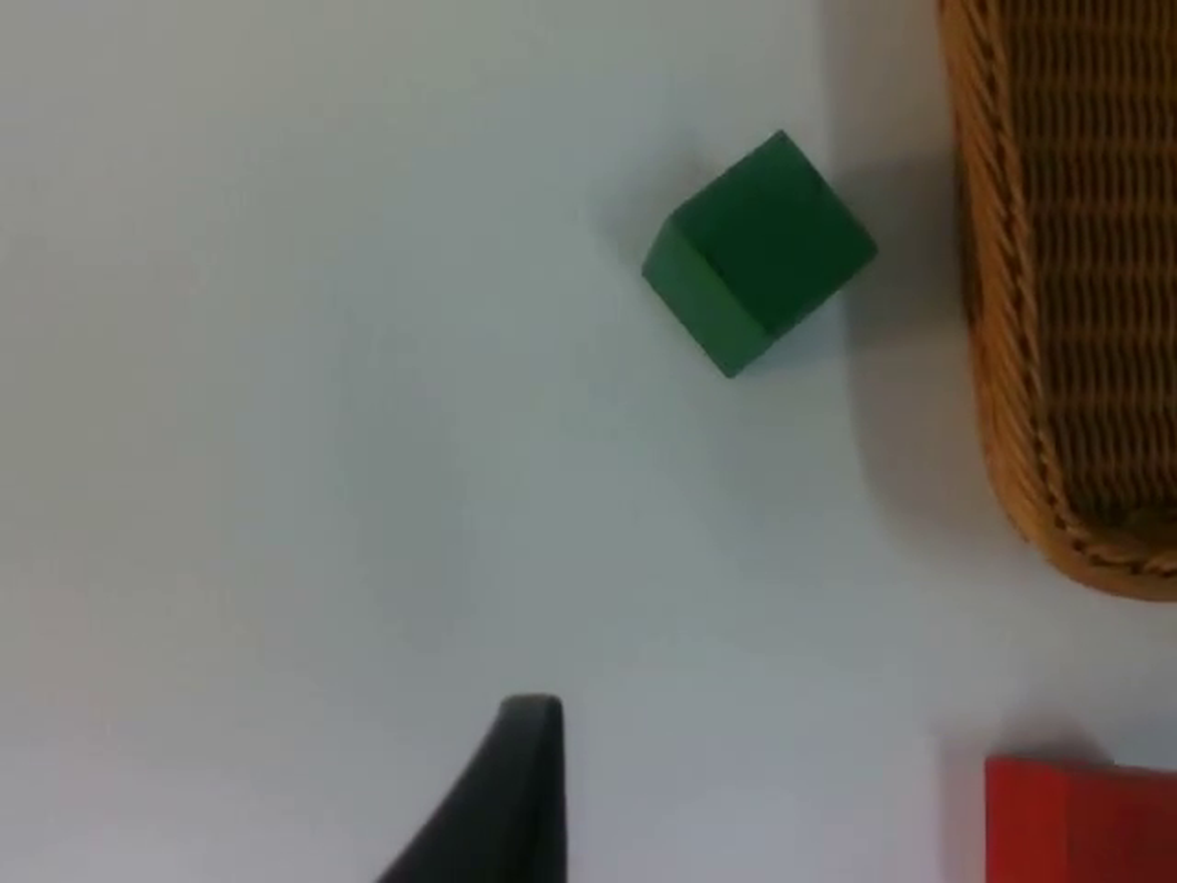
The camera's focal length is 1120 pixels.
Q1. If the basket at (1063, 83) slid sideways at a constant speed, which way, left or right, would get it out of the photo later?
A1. left

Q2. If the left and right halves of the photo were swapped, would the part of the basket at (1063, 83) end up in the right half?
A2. no

